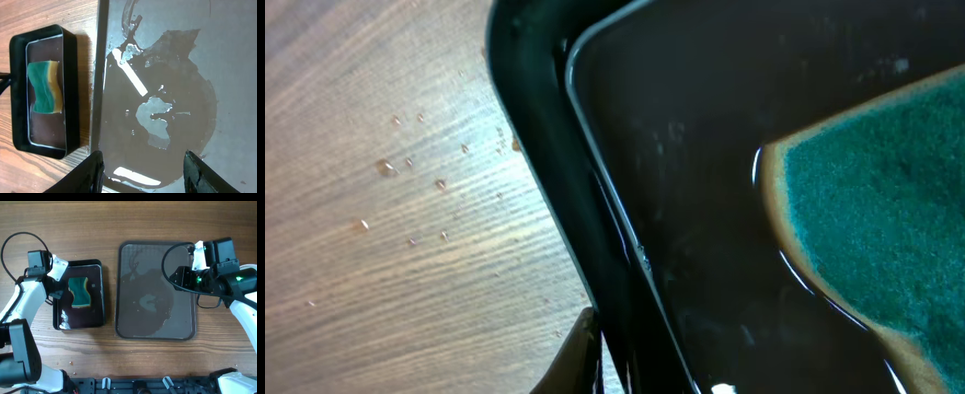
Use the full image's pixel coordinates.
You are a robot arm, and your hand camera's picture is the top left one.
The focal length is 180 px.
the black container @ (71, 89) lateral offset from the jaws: 14.8 cm to the left
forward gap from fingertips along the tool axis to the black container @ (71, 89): 25.9 cm
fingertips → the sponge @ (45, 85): 35.6 cm
